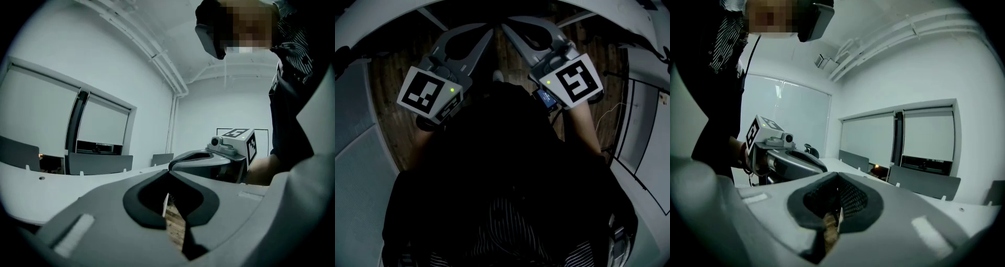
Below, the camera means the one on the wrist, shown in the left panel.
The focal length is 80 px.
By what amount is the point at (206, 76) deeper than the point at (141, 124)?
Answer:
Roughly 1.8ft
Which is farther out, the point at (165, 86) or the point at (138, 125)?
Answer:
The point at (165, 86)
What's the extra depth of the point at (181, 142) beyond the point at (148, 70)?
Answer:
Roughly 2.4ft
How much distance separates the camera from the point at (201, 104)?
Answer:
Roughly 7.0ft
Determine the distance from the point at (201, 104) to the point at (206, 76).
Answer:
Roughly 2.9ft
